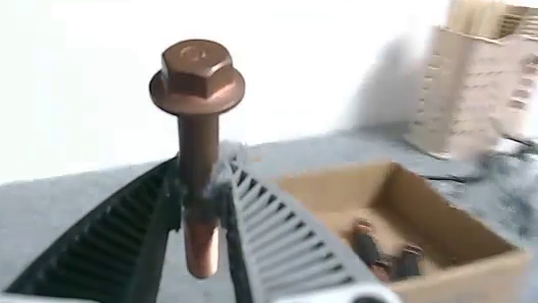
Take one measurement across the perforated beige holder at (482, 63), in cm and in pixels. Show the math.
Real size ≈ 22.9 cm
Edge pixels: (458, 158), (499, 2)
Size in pixels = sqrt((499 - 458)^2 + (158 - 2)^2) = 161 px
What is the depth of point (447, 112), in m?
0.604
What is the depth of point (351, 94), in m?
0.664
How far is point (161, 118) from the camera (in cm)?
55.8
